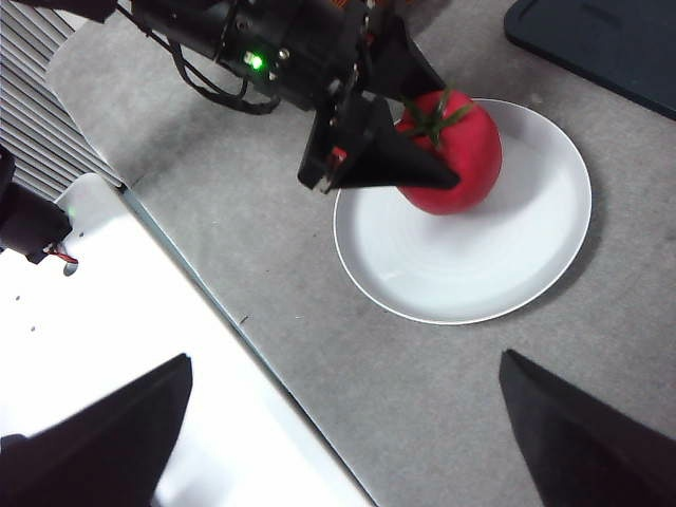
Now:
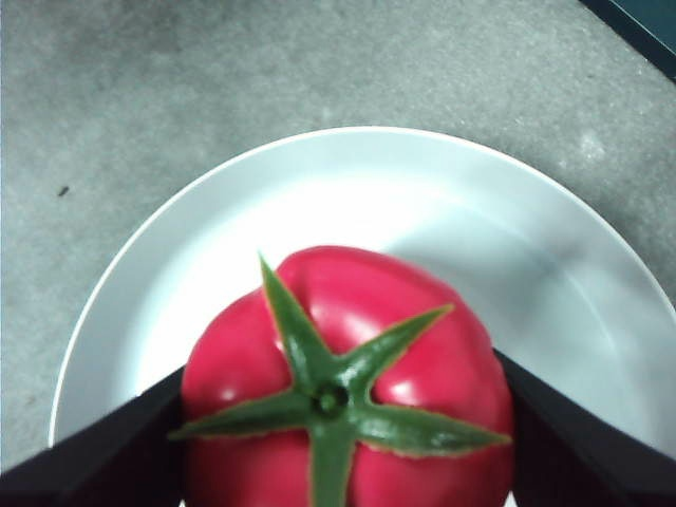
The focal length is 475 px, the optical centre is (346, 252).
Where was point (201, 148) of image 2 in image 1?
hidden
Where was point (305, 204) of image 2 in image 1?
hidden
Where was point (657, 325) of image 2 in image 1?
[564, 146]
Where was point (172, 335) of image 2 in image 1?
[372, 196]
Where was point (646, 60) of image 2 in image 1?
[556, 65]
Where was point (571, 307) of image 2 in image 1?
[534, 152]
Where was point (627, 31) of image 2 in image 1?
[546, 56]
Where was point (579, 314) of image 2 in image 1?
[537, 153]
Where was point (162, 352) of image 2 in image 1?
[369, 202]
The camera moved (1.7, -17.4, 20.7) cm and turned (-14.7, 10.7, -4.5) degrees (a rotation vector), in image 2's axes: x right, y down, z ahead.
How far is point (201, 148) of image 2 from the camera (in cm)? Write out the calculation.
Same point in image 1: hidden, so can't triangulate
Depth by eye ≈ 17.6 cm
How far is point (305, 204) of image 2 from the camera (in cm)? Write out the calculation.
Same point in image 1: hidden, so can't triangulate
Depth by eye ≈ 16.0 cm
